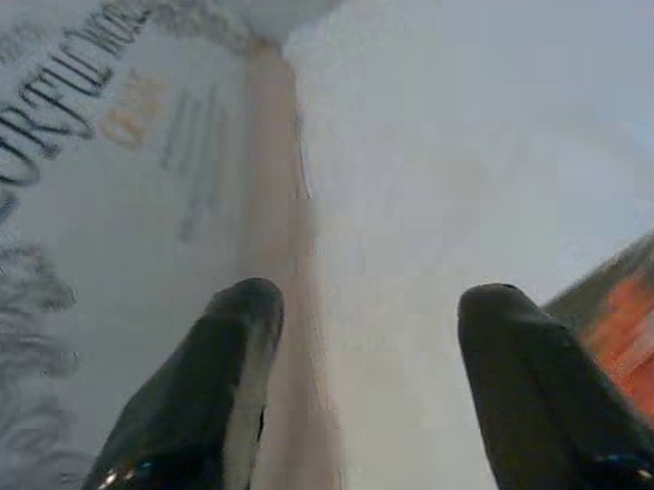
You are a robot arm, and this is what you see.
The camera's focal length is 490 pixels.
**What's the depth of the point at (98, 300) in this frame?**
Depth: 32.8 cm.

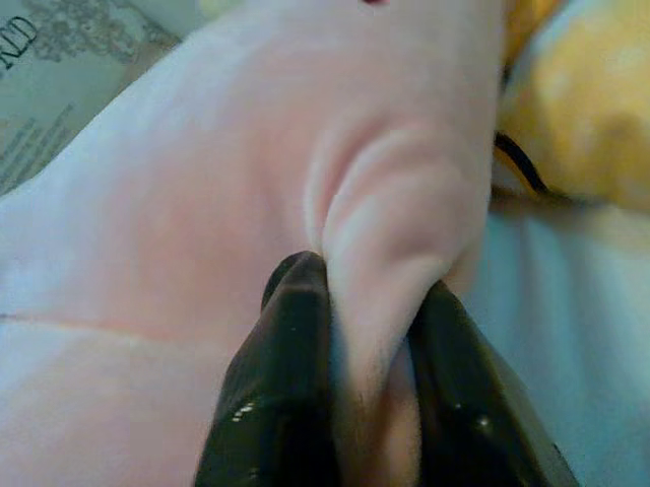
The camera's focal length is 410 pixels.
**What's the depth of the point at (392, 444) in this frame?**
Depth: 6.1 cm.

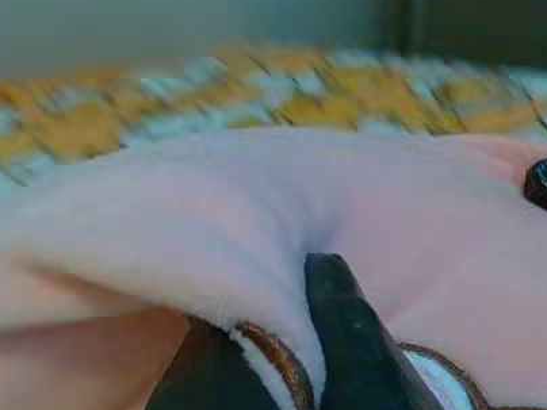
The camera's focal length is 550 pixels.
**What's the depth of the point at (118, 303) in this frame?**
Depth: 7.5 cm.

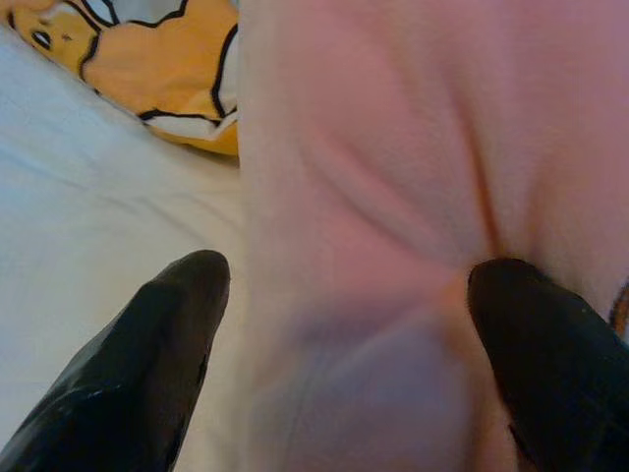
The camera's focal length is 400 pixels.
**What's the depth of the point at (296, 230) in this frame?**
Depth: 11.4 cm.

